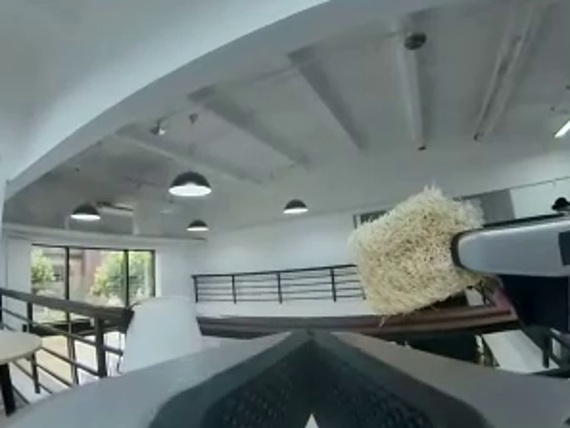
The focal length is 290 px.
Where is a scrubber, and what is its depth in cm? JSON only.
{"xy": [419, 248], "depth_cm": 17.9}
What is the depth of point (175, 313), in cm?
62.5
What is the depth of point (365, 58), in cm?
364.2
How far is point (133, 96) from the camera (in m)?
1.488
